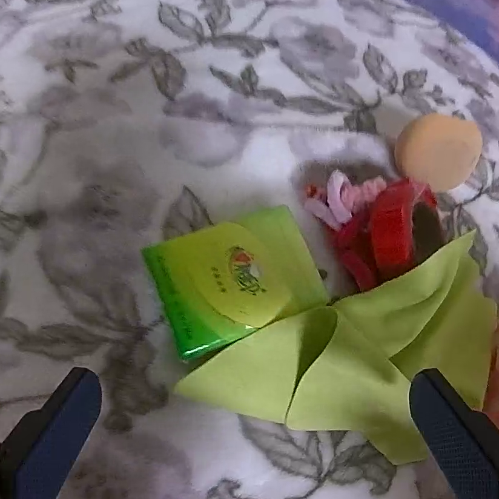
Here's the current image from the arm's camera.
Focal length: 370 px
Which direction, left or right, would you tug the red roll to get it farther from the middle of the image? right
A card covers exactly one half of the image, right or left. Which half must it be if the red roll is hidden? right
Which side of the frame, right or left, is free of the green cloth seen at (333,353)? left
